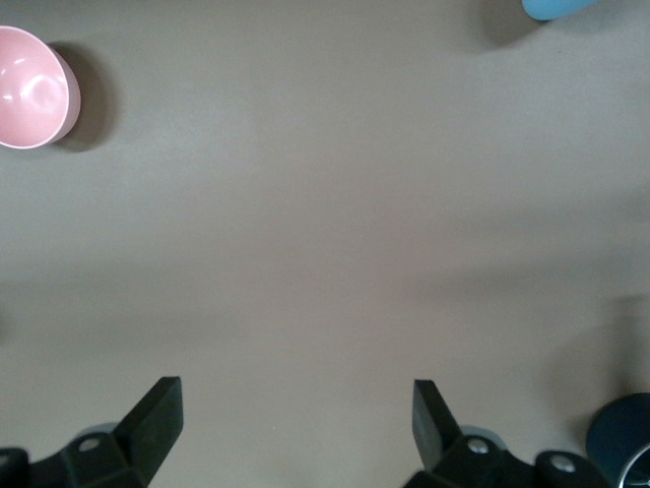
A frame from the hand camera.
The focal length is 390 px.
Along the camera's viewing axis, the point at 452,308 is 53.7cm out.
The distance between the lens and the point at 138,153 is 51.8cm.
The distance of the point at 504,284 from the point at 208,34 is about 49.5cm.
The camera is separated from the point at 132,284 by 56.1cm.
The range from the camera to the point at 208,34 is 47.9cm.
